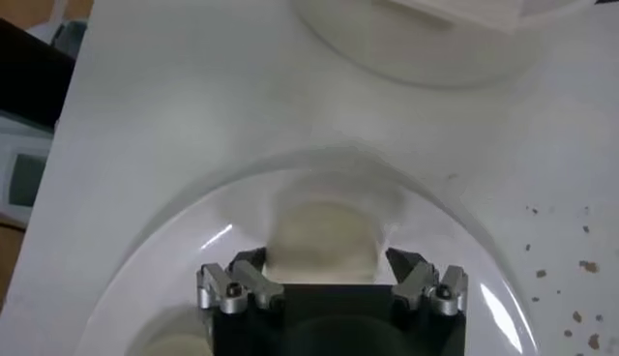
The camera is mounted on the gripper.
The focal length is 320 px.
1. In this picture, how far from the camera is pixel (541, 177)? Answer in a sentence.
I'd say 270 millimetres.
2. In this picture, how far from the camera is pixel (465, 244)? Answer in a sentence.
I'd say 242 millimetres.
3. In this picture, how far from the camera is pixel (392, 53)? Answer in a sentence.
I'd say 290 millimetres.
